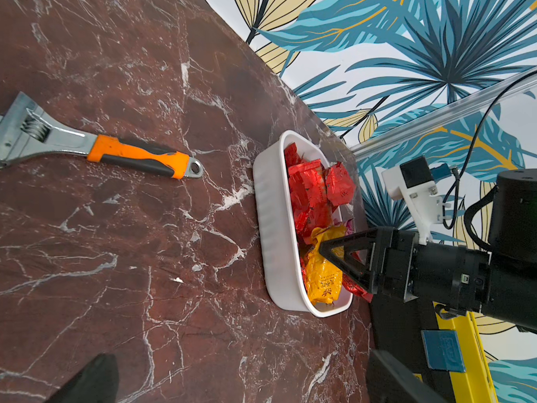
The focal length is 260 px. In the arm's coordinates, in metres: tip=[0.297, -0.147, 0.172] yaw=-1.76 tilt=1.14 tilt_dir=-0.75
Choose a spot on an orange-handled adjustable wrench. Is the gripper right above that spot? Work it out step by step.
Orange-handled adjustable wrench: pixel (61, 143)
Spot straight below the gripper: (77, 350)
Gap right in the picture ≈ -0.046 m
Gap up in the picture ≈ 0.138 m
Picture right, in the arm's axes = (cos(yaw), sin(yaw)) = (cos(-1.76), sin(-1.76)) = (-0.188, -0.982)
Picture up, in the arm's axes = (-sin(yaw), cos(yaw)) = (0.982, -0.188)
Move = gap right × picture right + gap up × picture up = -0.046 × (-0.188, -0.982) + 0.138 × (0.982, -0.188) = (0.144, 0.019) m
Goal = tip + move = (0.297, -0.147) + (0.144, 0.019) = (0.441, -0.128) m
Distance to move = √(0.144² + 0.019²) = 0.145 m
Lined up (within 0.02 m)? 0.145 ≥ 0.02, so no
